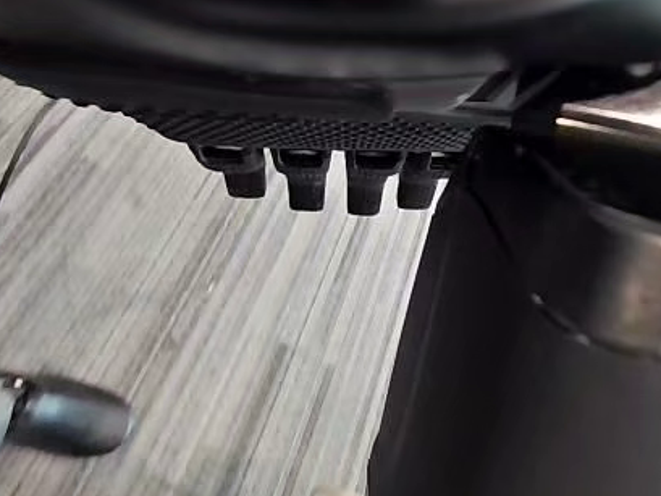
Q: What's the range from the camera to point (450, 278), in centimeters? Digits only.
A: 6.4
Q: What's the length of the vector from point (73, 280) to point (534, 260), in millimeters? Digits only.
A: 623
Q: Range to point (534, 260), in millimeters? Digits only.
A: 53
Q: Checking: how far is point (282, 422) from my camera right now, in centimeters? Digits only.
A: 63.3
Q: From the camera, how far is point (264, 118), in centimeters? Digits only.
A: 8.0
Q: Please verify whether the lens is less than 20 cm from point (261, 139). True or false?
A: True
